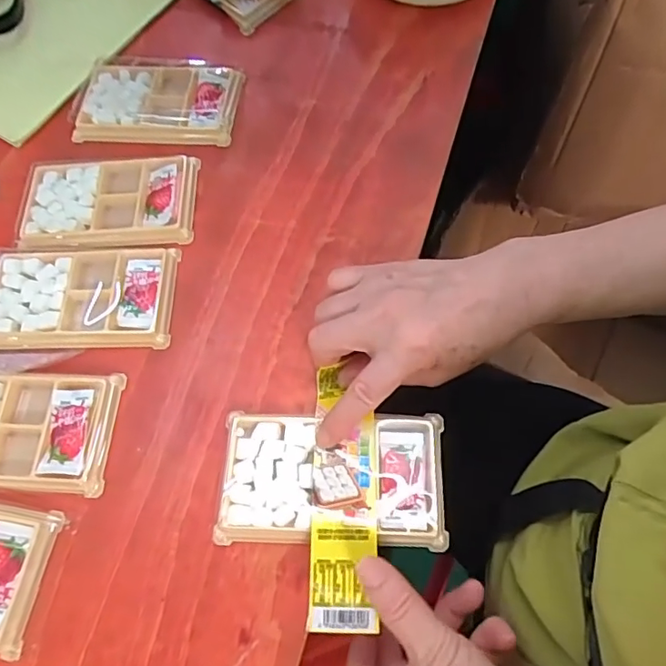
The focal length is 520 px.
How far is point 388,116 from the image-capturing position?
436mm

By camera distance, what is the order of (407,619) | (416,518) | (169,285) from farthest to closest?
(169,285) > (416,518) > (407,619)

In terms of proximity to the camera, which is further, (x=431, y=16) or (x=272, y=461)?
(x=431, y=16)

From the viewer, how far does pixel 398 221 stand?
39.5 centimetres

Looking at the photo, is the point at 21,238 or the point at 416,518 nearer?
the point at 416,518

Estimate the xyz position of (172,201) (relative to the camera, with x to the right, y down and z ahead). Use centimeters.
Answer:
(-12.5, -10.2, 40.6)

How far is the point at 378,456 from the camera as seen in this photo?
32.3 cm

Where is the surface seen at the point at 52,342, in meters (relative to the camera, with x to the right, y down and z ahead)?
(-0.198, 0.007, 0.369)

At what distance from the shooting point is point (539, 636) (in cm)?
29.9

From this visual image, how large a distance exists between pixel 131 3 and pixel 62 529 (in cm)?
50.3

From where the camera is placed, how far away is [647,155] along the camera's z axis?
2.114 feet

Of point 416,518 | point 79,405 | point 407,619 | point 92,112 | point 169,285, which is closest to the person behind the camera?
point 407,619

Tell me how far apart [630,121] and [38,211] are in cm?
63.3

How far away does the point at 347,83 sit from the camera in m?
0.456

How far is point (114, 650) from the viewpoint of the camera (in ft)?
0.982

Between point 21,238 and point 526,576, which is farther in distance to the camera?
point 21,238

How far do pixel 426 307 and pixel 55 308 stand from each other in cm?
26.5

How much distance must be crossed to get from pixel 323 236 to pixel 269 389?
4.91 inches

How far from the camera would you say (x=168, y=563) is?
0.315 m

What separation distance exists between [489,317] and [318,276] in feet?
0.432

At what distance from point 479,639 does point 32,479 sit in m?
0.288

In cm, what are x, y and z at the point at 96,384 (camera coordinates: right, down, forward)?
(-15.9, 3.5, 35.2)

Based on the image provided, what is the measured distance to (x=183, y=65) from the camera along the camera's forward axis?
462 millimetres
